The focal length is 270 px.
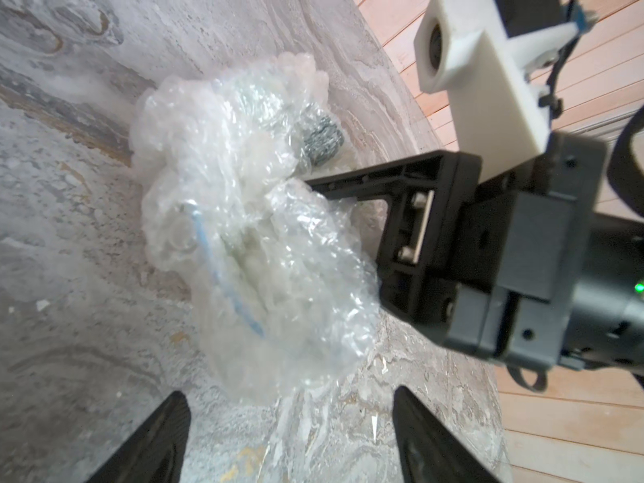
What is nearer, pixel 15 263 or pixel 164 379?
pixel 15 263

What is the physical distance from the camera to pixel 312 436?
6.69 inches

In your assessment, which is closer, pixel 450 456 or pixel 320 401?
pixel 450 456

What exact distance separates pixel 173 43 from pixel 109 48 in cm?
3.7

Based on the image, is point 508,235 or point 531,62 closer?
point 508,235

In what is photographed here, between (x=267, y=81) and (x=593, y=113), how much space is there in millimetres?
806

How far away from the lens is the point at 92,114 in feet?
0.350

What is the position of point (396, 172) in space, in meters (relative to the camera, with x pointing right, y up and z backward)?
(0.031, 0.027, -0.120)

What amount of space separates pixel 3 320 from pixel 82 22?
0.120 m

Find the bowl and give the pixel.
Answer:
(212,258)

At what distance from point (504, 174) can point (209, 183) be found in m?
0.106

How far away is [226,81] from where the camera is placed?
106 millimetres

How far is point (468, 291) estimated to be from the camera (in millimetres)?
90

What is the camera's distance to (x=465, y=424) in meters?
0.405

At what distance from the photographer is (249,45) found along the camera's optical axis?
0.637 ft

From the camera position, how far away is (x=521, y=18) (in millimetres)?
110

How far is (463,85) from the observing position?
0.125m

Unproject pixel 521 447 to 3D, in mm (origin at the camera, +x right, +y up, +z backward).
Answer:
(416, -409, -617)
